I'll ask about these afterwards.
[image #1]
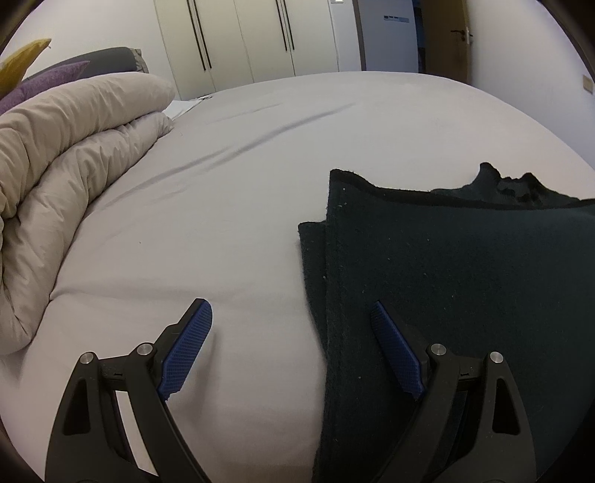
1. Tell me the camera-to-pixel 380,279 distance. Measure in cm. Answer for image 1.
16.4 cm
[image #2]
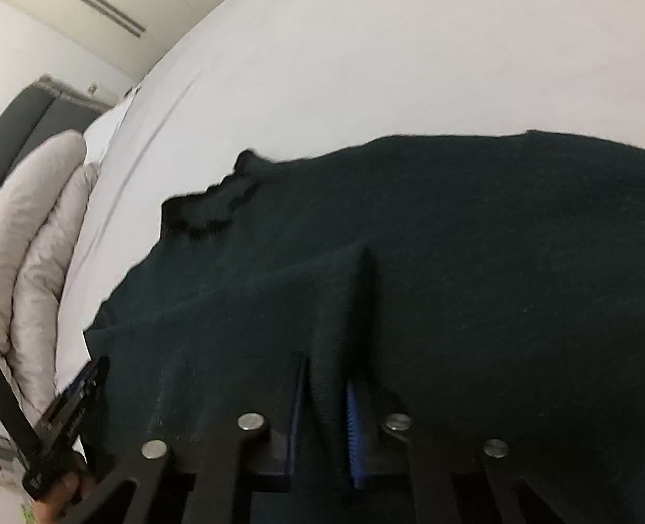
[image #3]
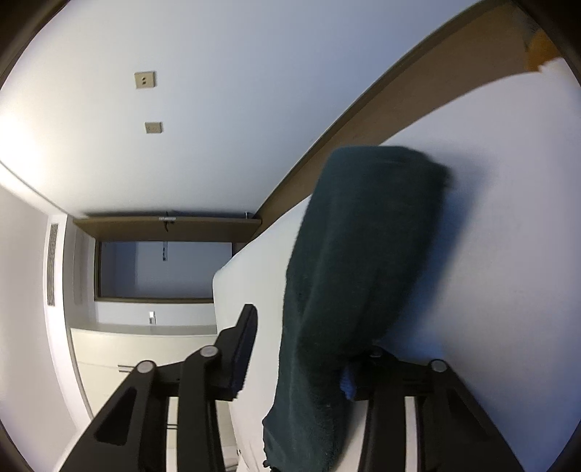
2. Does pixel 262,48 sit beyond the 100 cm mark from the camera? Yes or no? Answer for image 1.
Yes
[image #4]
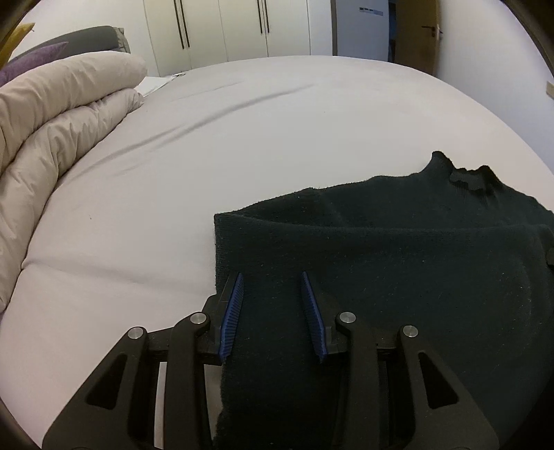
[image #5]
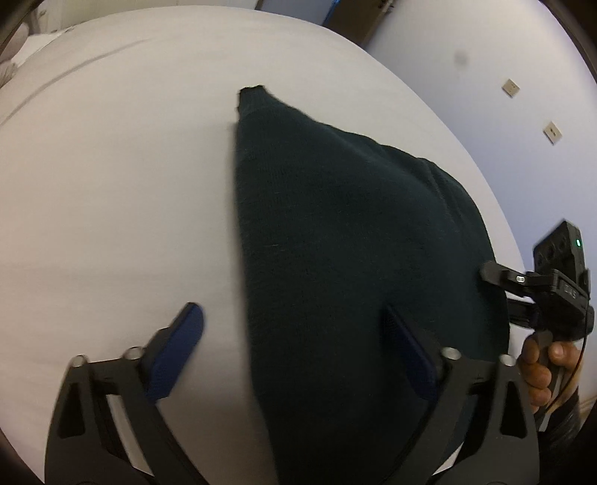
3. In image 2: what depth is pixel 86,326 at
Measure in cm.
35.7 cm
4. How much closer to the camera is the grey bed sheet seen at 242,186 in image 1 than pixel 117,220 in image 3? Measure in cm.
140.0 cm
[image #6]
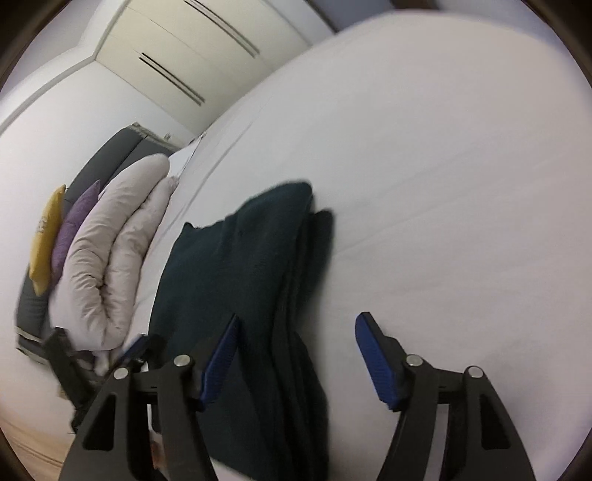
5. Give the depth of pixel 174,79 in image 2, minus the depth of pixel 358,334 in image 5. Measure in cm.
46.4 cm
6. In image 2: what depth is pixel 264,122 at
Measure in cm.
20.5 cm
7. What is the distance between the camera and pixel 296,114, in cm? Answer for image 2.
18.3 cm
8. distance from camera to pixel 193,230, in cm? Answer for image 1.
25.4 cm
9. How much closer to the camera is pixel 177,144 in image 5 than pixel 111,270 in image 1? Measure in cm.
8.4 cm
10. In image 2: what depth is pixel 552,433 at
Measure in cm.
6.7 cm
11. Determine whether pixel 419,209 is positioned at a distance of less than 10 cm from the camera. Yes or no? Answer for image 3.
Yes
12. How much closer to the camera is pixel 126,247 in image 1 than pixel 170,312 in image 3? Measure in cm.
208.8 cm
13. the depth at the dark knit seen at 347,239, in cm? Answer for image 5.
12.8 cm
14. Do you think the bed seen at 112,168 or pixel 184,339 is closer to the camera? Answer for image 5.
Pixel 184,339
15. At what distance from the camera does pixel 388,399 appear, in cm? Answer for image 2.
8.8 cm
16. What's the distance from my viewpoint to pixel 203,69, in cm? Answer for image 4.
102.9 cm
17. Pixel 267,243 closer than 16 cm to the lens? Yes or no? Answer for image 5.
Yes
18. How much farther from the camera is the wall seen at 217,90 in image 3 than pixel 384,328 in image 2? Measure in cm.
75.3 cm
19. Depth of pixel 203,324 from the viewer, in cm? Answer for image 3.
241.9 cm
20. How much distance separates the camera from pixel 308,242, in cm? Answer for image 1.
20.0 cm
